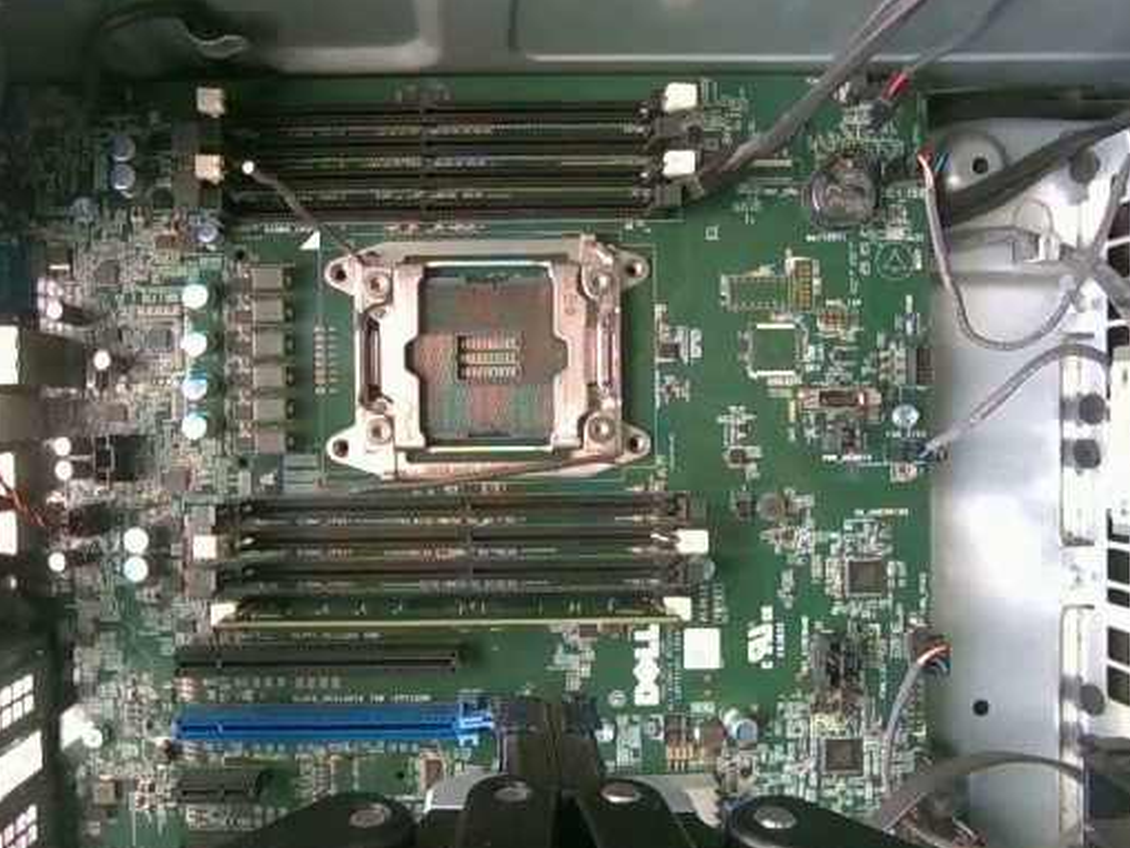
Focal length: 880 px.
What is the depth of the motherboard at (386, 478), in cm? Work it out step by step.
Actual size ~ 28.0 cm
Opposite edges: (48, 494), (920, 453)
Size in the image = sqrt((920 - 48)**2 + (494 - 453)**2) = 873 px
Distance from the camera = focal length * actual size / size in the image = 880 * 28.0 / 873 = 28.2 cm
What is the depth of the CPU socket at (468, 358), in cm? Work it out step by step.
Actual size ~ 8.4 cm
Opposite edges: (357, 360), (621, 357)
Size in the image = sqrt((621 - 357)**2 + (360 - 357)**2) = 264 px
Distance from the camera = focal length * actual size / size in the image = 880 * 8.4 / 264 = 28.0 cm
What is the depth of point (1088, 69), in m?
0.28
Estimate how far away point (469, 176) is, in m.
0.28
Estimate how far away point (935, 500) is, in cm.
30.3
